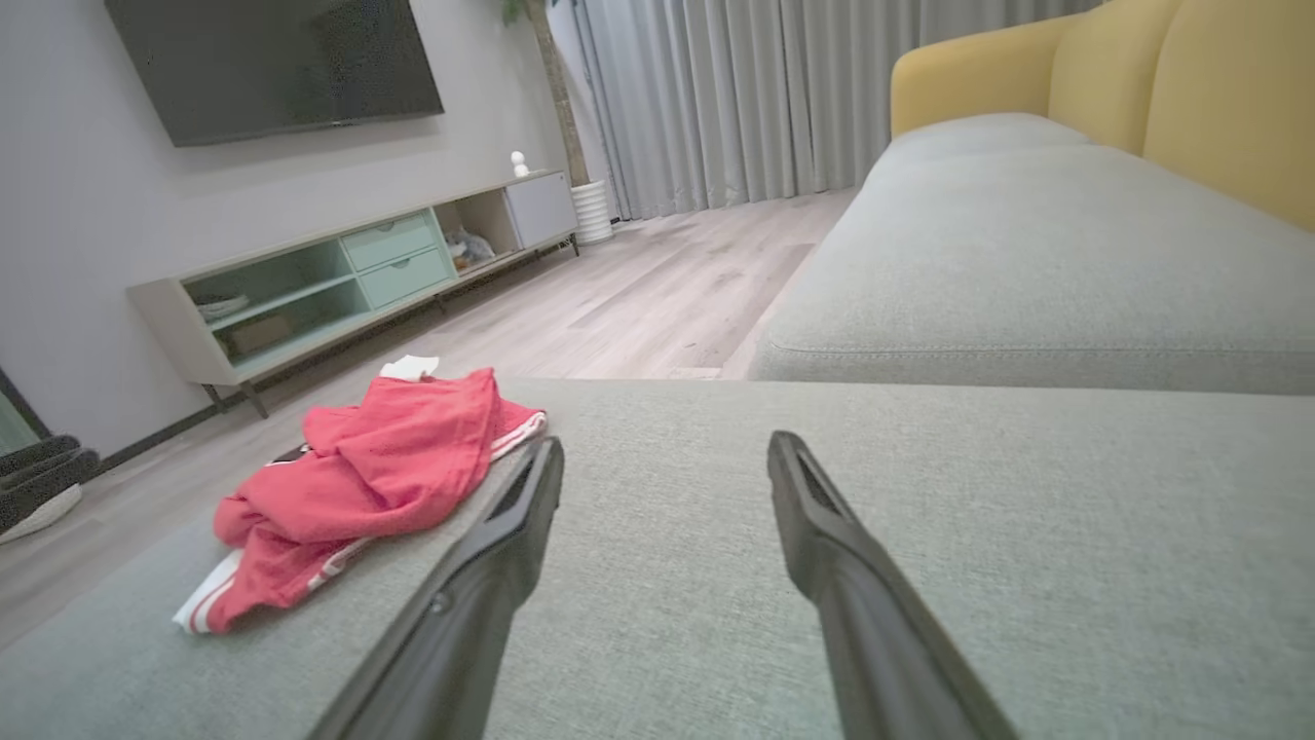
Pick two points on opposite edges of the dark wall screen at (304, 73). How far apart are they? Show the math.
Physical span ≈ 120.5 cm
Opposite edges: (137, 73), (431, 73)
Span in pixels = 431 − 137 = 294 px
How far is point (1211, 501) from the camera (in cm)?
18.8
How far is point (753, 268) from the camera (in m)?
2.047
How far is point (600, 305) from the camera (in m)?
2.052
